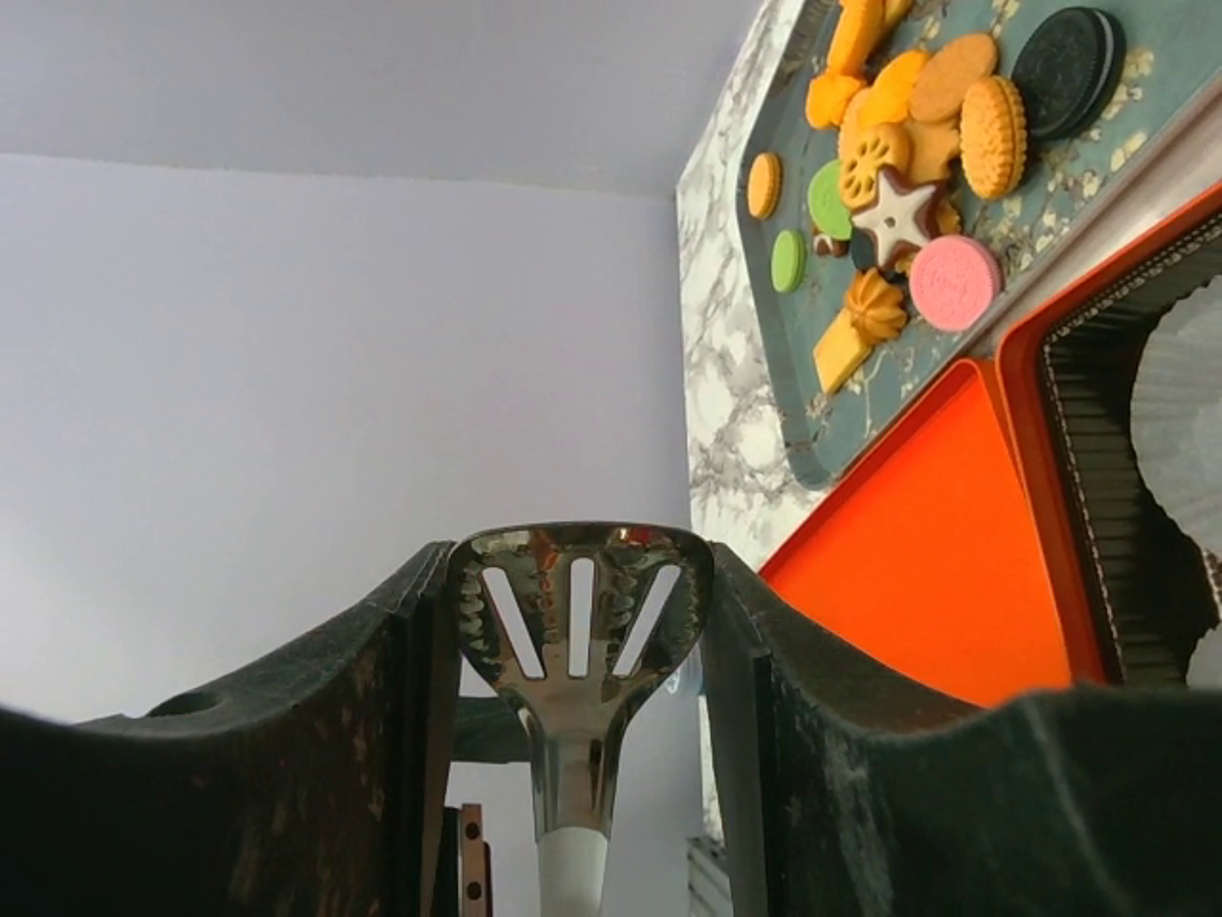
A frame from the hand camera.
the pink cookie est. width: 0.04 metres
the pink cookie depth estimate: 0.34 metres
